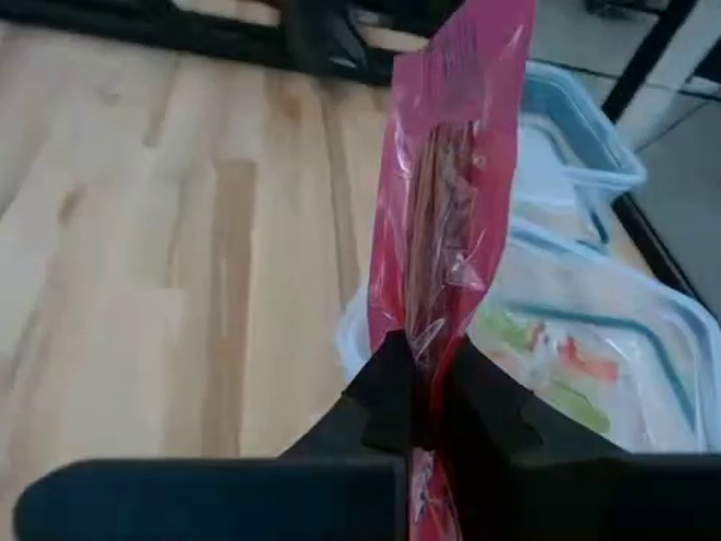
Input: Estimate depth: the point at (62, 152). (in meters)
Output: 0.418 meters.
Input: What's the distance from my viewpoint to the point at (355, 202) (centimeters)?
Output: About 46.1 centimeters from the camera.
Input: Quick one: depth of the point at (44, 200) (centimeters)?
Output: It's about 37.9 centimeters away.
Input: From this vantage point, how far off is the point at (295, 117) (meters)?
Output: Close to 0.534 meters.
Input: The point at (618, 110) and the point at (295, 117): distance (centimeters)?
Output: About 130.5 centimeters apart.
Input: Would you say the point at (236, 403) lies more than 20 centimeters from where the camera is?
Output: yep
